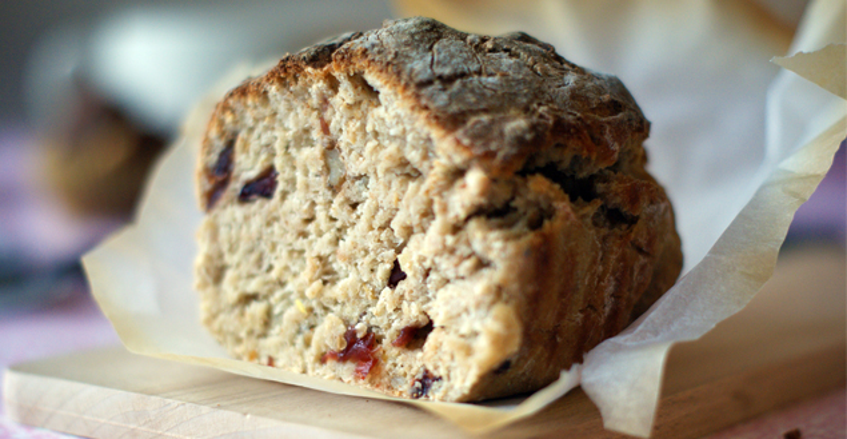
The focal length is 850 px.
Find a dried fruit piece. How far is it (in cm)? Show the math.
Location: (356, 352)
Edge pixels: (323, 355), (375, 351)
Size in pixels = sqrt((375 - 323)^2 + (355 - 351)^2) = 52 px
True size: about 1.4 cm
Depth = focal length * true size / size in pixels = 850 * 1.4 / 52 = 22.9 cm
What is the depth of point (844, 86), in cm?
24.0
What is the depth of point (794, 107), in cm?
29.5
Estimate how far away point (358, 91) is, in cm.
22.1
